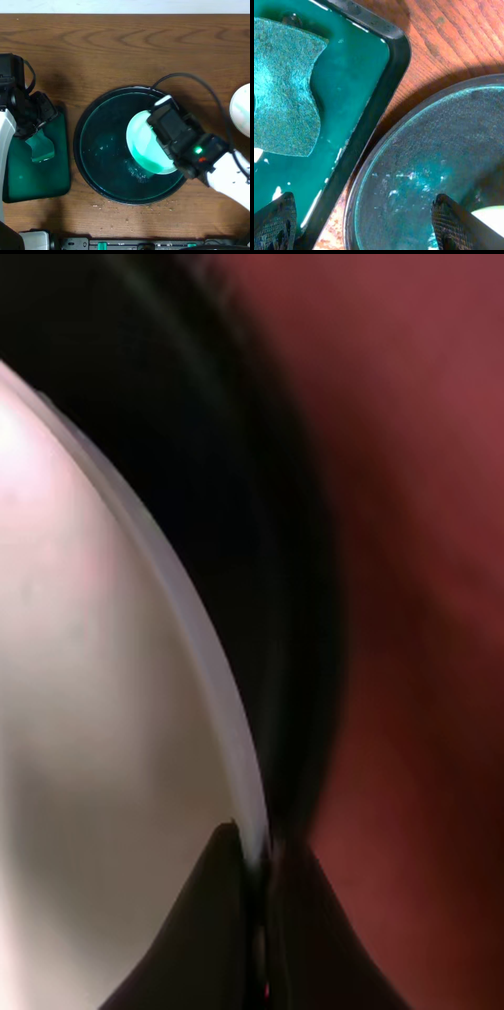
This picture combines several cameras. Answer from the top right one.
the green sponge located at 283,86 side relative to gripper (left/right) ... Left
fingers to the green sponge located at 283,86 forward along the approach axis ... 120mm
